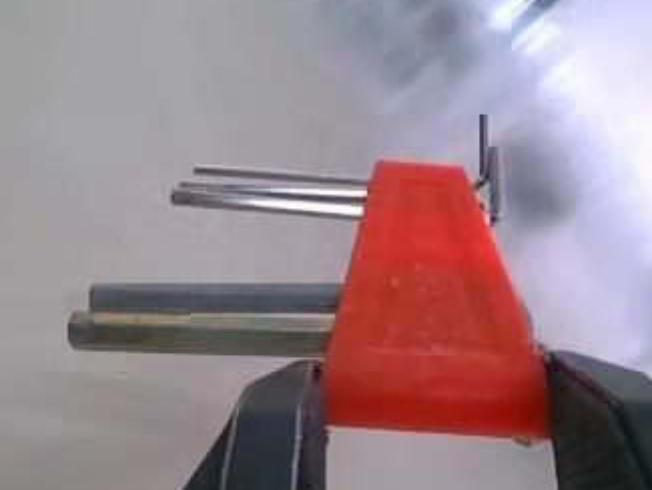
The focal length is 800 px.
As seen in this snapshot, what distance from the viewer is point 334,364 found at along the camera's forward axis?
0.097 m

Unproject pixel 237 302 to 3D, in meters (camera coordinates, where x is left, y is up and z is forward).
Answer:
(0.012, -0.008, 0.112)

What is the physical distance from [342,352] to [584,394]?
1.19 inches

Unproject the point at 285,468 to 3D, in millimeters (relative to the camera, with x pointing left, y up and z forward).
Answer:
(4, -20, 70)

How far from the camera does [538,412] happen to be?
0.093 metres

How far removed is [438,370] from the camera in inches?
3.77

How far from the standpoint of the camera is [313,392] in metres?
0.090

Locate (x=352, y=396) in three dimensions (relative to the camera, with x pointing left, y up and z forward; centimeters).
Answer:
(-0.3, -1.8, 9.5)

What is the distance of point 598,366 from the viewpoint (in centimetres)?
9.0

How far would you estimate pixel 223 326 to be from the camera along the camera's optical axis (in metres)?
0.107

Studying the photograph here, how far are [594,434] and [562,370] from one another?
1.2 cm

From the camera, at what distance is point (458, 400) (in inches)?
3.70

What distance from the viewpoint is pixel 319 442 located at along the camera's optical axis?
3.40 inches

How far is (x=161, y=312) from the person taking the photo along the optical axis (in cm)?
11.0
